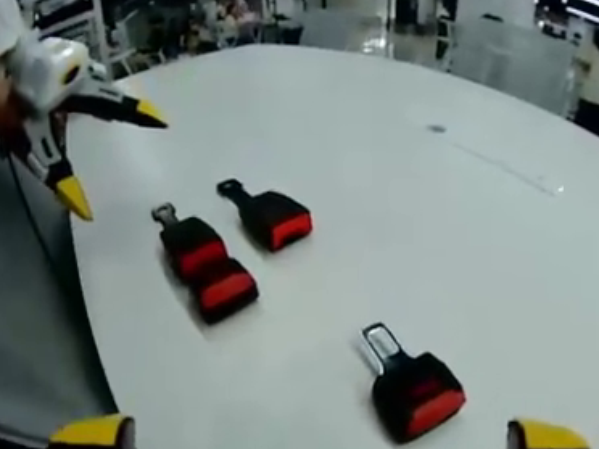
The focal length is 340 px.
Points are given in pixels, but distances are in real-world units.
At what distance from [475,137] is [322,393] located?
559 millimetres

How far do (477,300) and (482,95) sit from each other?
33.02 inches

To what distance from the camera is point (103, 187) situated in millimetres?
476

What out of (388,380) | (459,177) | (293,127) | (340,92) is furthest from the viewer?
(340,92)

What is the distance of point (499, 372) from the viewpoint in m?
0.208

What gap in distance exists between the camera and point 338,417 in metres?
0.194

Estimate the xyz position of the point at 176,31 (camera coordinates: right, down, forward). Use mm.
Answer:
(-1692, -2771, 4014)

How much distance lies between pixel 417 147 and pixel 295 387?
1.422ft

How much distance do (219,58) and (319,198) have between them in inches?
54.25

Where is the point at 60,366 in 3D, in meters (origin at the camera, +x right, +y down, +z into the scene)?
(-0.205, 0.111, 0.218)

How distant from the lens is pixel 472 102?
0.782 metres

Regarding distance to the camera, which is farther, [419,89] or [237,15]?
[237,15]

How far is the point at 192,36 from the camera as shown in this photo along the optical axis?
4112mm

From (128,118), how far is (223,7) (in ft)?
15.863

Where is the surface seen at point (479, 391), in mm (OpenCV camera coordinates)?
(130, 115, 197)

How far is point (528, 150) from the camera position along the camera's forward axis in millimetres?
544

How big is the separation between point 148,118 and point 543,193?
533 millimetres

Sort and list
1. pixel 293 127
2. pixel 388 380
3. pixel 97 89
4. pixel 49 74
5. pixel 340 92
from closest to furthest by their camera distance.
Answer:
pixel 388 380, pixel 49 74, pixel 97 89, pixel 293 127, pixel 340 92

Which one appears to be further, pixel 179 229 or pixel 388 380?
pixel 179 229

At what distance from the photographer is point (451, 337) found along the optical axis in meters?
0.238

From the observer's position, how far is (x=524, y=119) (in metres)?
0.705

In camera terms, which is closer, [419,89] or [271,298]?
[271,298]

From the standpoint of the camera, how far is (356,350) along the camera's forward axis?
0.235 metres
